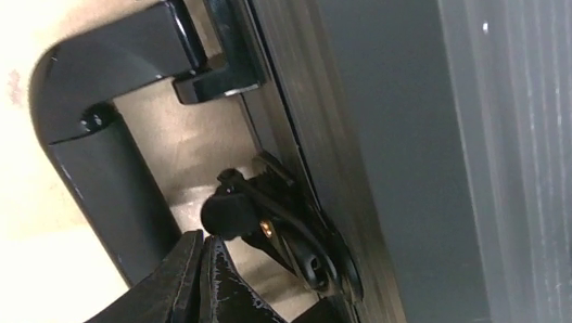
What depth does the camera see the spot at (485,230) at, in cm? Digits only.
7.8
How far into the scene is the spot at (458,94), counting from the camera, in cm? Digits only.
6.8
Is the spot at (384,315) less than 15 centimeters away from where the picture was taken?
yes
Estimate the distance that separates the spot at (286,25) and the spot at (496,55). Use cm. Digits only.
3.3
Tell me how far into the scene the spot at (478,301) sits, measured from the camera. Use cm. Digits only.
8.5
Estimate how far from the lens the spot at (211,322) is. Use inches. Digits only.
3.0
